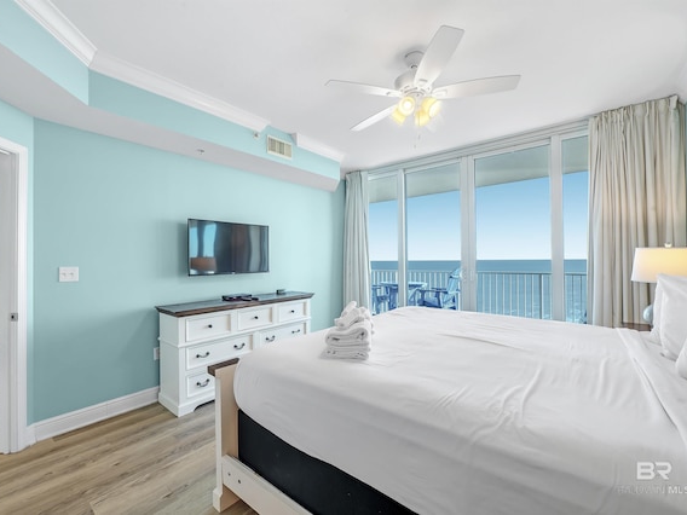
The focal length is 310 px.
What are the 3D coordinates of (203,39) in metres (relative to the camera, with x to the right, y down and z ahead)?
(-0.89, -1.38, 1.94)

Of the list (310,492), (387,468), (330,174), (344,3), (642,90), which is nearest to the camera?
(387,468)

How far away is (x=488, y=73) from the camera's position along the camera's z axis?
238 centimetres

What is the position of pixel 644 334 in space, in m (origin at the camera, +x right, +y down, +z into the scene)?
(1.81, 0.46, 1.97)

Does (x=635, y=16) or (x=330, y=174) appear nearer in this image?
(x=635, y=16)

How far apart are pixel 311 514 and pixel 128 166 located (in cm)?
287

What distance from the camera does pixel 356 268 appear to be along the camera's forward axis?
480 centimetres

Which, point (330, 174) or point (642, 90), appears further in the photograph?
point (330, 174)

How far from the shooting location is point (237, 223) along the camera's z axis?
3.44m

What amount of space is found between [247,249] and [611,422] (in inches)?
125

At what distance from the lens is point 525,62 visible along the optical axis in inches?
89.5

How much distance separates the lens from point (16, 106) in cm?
195

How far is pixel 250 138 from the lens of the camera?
10.1 ft

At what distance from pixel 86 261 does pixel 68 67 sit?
136 centimetres

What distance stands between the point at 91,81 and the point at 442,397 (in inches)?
112

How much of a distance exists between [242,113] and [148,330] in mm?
2184

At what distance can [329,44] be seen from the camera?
2.02 metres

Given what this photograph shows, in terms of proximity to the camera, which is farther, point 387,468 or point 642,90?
point 642,90

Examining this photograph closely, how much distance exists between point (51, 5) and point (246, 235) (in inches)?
86.5

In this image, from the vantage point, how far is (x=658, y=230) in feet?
9.42

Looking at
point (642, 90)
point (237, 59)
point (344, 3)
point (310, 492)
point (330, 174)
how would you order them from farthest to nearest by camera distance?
point (330, 174), point (642, 90), point (237, 59), point (344, 3), point (310, 492)

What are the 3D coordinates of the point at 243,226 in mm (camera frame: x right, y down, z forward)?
(-1115, -342, 3422)

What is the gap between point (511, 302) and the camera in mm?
4777
